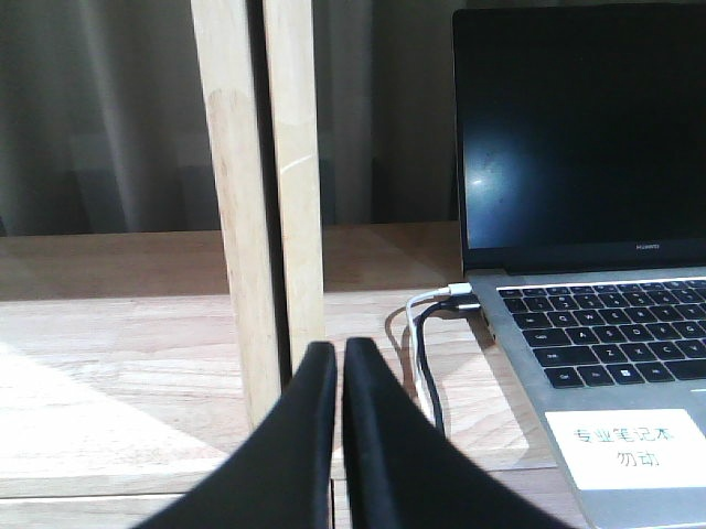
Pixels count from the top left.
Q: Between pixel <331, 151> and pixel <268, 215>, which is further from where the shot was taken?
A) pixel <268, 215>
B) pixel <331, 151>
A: B)
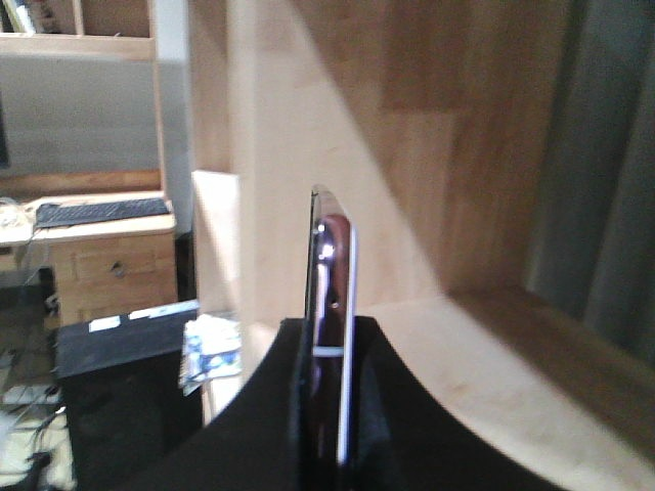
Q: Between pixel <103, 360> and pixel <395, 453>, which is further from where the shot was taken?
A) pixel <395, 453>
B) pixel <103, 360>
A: B)
